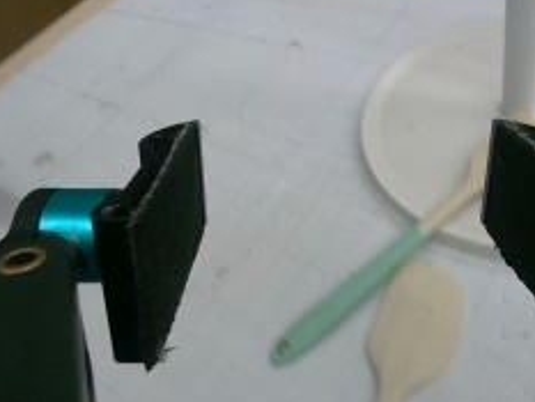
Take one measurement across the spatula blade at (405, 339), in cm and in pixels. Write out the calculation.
True size ≈ 4.2 cm
Edges: (370, 326), (451, 357)
Size in the image = √((451 - 370)² + (357 - 326)²) = 87 px
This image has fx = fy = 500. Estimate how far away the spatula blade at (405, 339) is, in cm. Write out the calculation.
Distance = focal length · true size / size in the image = 500 · 4.2 / 87 = 24.1 cm
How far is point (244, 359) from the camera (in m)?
0.272
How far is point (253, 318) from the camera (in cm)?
28.7
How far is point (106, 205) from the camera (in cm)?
7.0
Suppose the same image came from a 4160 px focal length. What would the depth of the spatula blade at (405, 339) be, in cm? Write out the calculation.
Distance = focal length · true size / size in the image = 4160 · 4.2 / 87 = 200.8 cm
